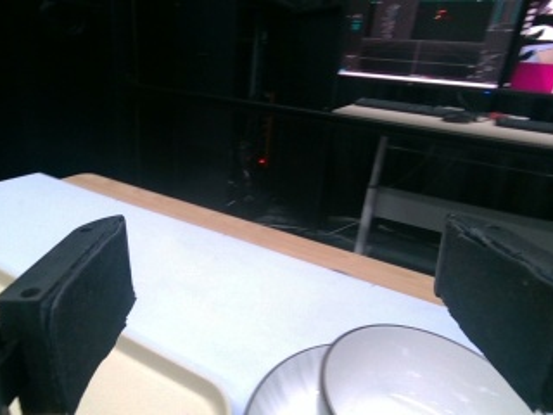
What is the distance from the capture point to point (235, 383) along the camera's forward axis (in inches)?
11.09

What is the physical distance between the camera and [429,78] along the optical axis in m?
1.49

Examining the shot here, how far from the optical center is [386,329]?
0.802 feet

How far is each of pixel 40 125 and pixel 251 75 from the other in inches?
44.36

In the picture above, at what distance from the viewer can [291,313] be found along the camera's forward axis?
36.7 cm

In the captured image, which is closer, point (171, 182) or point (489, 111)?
point (489, 111)

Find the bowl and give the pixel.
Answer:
(420,374)

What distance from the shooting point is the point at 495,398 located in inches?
8.75

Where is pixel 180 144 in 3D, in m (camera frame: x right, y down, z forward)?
(-0.447, -0.292, 1.715)

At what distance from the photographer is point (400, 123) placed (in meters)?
1.10

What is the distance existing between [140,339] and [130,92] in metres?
1.35

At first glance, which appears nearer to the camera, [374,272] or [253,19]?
[374,272]

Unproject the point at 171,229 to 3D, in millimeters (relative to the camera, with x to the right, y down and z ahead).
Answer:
(-143, 30, 505)

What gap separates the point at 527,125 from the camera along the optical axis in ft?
4.15

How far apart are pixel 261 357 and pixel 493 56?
1485mm

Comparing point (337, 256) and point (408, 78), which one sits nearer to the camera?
point (337, 256)

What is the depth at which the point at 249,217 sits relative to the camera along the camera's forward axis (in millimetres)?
2097

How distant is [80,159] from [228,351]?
1.26 m
